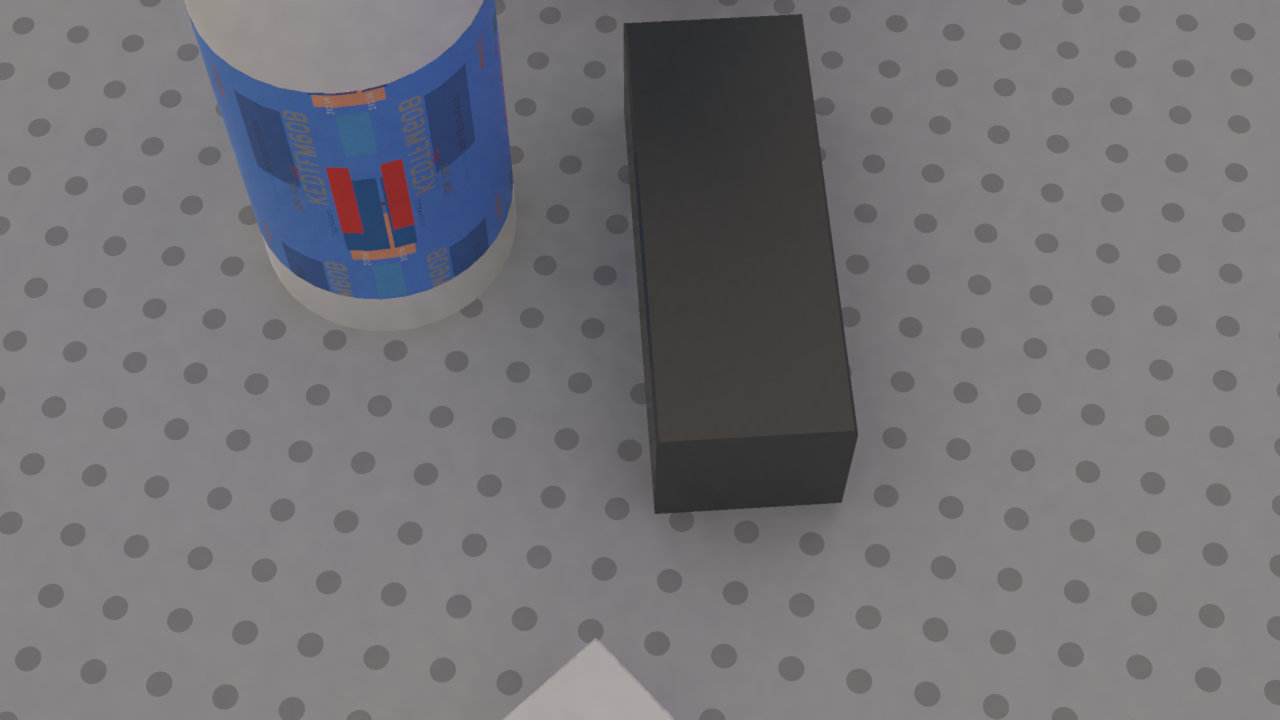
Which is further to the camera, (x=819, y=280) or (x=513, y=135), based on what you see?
(x=513, y=135)

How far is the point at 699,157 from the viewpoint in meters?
0.411

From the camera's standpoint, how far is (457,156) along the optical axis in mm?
384

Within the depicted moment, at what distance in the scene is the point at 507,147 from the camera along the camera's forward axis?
0.414 meters

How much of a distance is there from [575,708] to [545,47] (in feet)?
0.591

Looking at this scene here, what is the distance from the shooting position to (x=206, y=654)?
39.5 cm

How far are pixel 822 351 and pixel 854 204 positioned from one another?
0.070 metres

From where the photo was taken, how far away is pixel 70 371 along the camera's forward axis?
42.6 cm

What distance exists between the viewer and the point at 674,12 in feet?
1.554

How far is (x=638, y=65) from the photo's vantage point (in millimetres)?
422

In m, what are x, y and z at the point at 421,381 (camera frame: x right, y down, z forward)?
(-0.049, 0.005, 0.425)

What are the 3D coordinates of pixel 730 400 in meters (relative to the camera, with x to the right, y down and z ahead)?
(0.018, 0.008, 0.383)

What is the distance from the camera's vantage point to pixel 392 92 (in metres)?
0.354

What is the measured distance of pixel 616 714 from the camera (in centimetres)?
36.1

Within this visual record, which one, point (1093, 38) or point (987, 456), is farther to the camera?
point (1093, 38)

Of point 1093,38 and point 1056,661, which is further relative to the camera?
point 1093,38

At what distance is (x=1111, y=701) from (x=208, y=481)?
7.81 inches

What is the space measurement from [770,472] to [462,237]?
0.084m

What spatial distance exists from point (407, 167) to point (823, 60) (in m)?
0.134

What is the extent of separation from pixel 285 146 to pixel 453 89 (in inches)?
1.37

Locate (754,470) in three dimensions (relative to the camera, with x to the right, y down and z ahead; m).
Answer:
(0.024, 0.023, 0.393)
